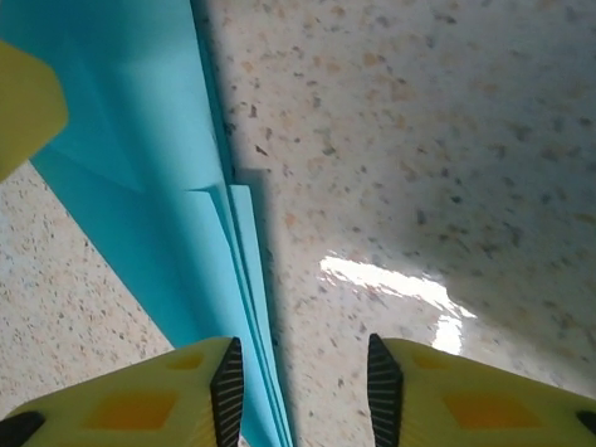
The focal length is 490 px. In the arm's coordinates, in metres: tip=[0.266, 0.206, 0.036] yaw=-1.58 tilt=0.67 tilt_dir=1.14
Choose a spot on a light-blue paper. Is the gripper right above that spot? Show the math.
Light-blue paper: at (93, 0)
Where the gripper would land: (378, 304)
Gap right in the image ≈ -0.097 m
Gap up in the image ≈ 0.076 m
Image right, in the arm's axes = (cos(yaw), sin(yaw)) = (cos(-1.58), sin(-1.58)) = (-0.009, -1.000)
Image up, in the arm's axes = (-sin(yaw), cos(yaw)) = (1.000, -0.009)
Move = gap right × image right + gap up × image up = -0.097 × (-0.009, -1.000) + 0.076 × (1.000, -0.009) = (0.077, 0.096) m
Goal = tip + move = (0.266, 0.206) + (0.077, 0.096) = (0.343, 0.302) m
Distance to move = √(0.077² + 0.096²) = 0.123 m
Lined up (within 0.02 m)? 0.123 ≥ 0.02, so no
